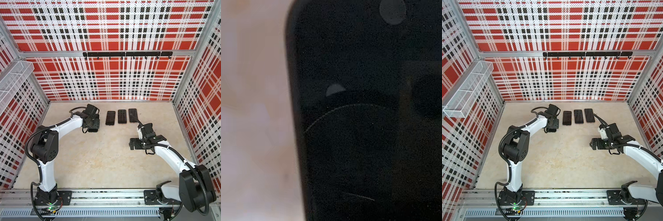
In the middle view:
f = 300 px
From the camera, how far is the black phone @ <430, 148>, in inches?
3.0
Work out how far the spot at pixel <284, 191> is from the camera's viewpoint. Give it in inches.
6.6
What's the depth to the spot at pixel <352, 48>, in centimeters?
8.3
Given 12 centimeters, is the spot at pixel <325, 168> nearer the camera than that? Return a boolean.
True
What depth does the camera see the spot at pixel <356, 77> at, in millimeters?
82
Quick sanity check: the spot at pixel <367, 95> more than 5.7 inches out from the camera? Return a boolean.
False
